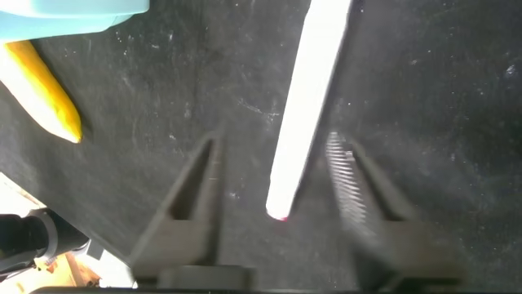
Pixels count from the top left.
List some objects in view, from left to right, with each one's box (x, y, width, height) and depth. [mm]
yellow banana: [0, 41, 82, 102]; 230 mm
white marker: [266, 0, 86, 220]; 116 mm

